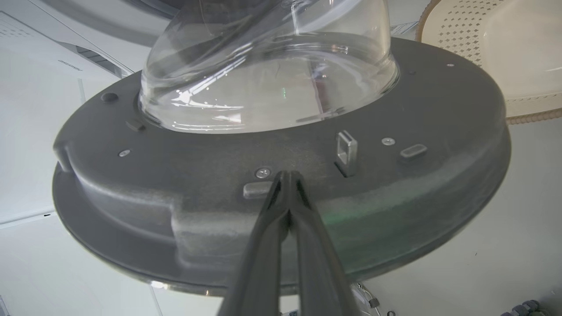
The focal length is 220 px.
> distance the surface at [137, 16] and the surface at [109, 13]
About 4 cm, straight-line.
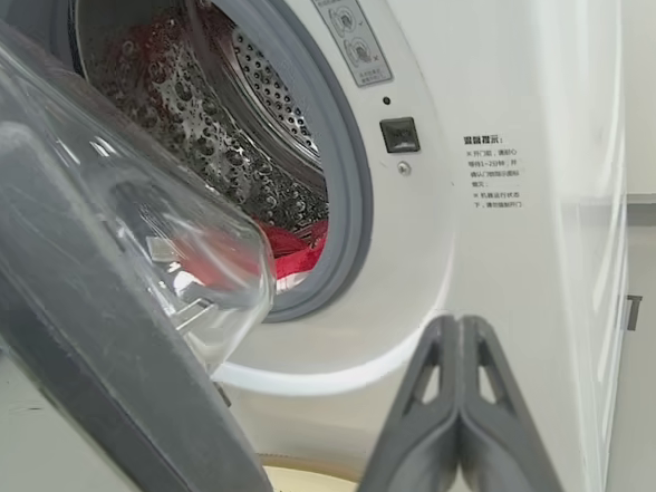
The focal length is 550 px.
> distance the surface at [596, 406] and the surface at [604, 468]
About 12 cm, straight-line.
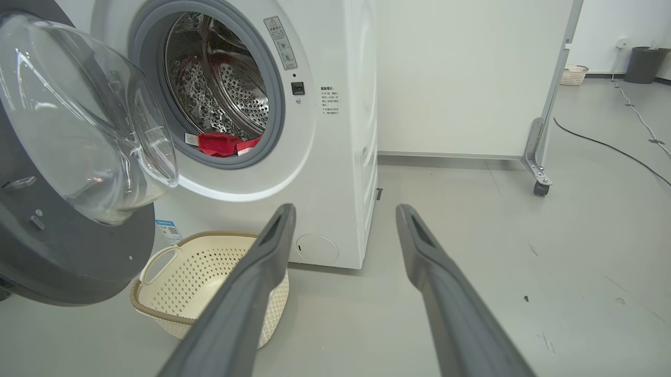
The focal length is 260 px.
> distance the surface at [394, 57] and the white panel at [451, 78]
About 22 cm, straight-line.
